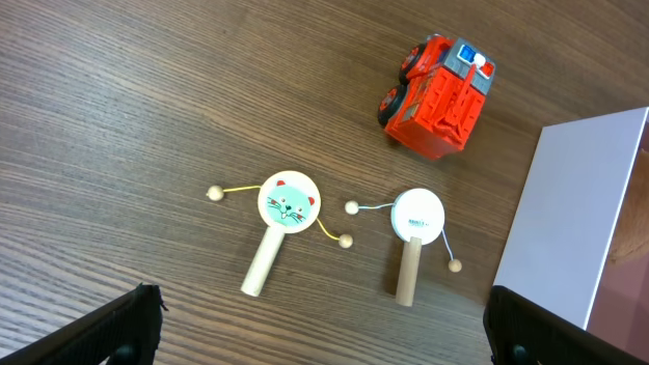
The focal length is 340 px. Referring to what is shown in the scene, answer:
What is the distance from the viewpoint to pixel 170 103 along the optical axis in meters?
0.26

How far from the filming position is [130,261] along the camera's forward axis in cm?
24.9

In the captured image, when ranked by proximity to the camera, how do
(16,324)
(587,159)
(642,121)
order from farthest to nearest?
1. (587,159)
2. (642,121)
3. (16,324)

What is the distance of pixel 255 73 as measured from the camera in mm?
274

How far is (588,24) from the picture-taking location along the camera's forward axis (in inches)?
14.08

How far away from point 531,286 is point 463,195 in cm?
9.5

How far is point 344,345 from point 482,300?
14.0 centimetres

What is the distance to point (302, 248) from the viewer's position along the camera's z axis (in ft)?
0.92

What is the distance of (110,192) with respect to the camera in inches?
9.73

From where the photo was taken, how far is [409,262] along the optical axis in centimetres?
28.7

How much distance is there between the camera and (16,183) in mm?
234

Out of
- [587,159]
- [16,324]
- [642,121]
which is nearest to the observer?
[16,324]

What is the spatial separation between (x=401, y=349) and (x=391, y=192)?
0.461 ft

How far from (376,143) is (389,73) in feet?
0.21

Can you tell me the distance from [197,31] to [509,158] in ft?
1.00

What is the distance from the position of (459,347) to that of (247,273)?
0.21 meters

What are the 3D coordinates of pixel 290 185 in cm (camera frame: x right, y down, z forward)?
(-2.7, 0.2, 26.9)

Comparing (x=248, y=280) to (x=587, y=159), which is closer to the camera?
(x=248, y=280)

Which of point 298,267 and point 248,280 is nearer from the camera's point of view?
point 248,280

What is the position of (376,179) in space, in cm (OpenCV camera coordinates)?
(4.5, -0.2, 29.6)

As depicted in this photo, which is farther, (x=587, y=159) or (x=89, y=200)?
(x=587, y=159)

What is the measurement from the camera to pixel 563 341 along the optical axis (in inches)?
2.57

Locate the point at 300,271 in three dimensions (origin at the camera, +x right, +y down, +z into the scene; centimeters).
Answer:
(-2.0, 7.3, 27.8)
